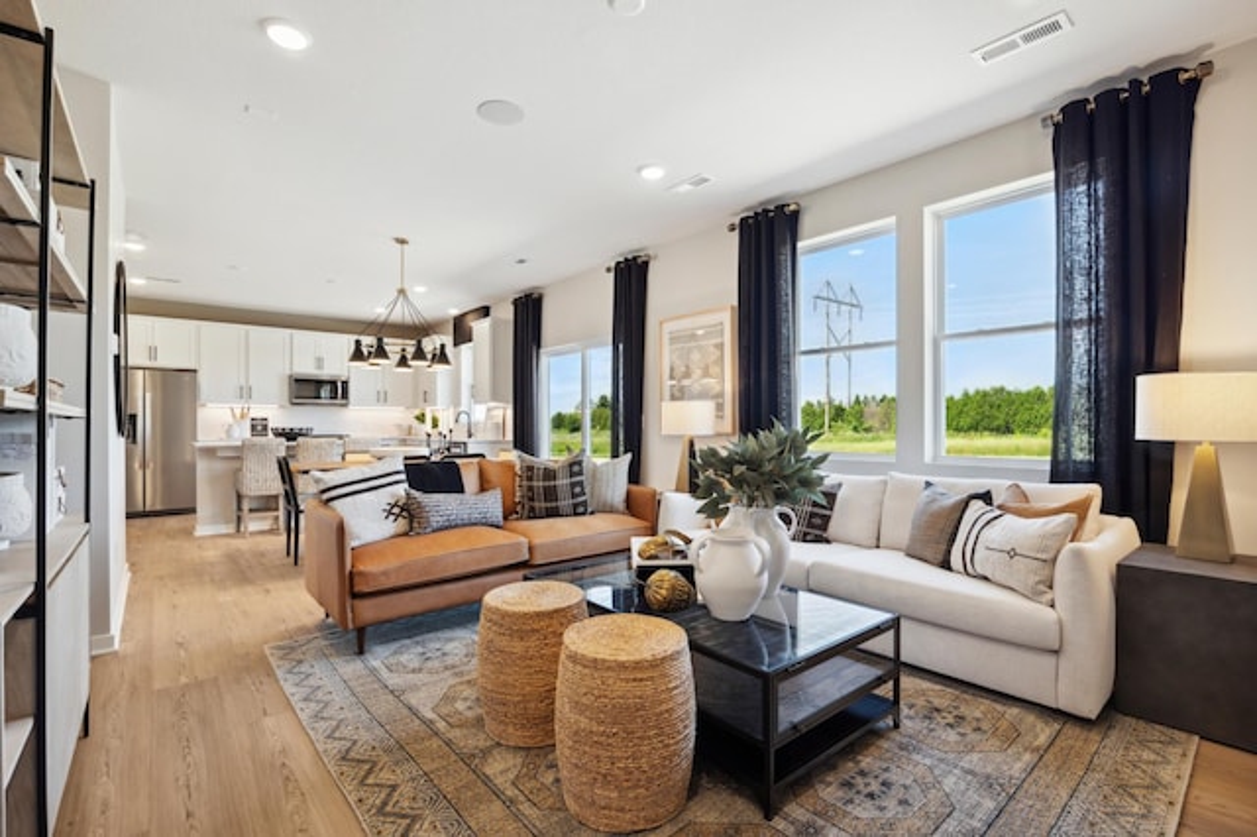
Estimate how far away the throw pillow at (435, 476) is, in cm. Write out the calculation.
Edges: (405, 476), (462, 476)
True size ≈ 36.1 cm
Size in the image = 462 - 405 = 57 px
Focal length ≈ 600 px
Depth = focal length * true size / size in the image = 600 * 36.1 / 57 = 380.0 cm
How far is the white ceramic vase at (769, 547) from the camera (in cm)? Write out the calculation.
Edges: (768, 506), (768, 599)
True size ≈ 34.7 cm
Size in the image = 599 - 506 = 93 px
Depth = focal length * true size / size in the image = 600 * 34.7 / 93 = 223.9 cm
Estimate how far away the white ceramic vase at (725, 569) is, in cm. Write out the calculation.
Edges: (730, 528), (730, 622)
True size ≈ 32.2 cm
Size in the image = 622 - 528 = 94 px
Depth = focal length * true size / size in the image = 600 * 32.2 / 94 = 205.5 cm
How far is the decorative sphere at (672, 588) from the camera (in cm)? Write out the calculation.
Edges: (643, 591), (695, 592)
True size ≈ 19.2 cm
Size in the image = sqrt((695 - 643)^2 + (592 - 591)^2) = 52 px
Depth = focal length * true size / size in the image = 600 * 19.2 / 52 = 221.5 cm
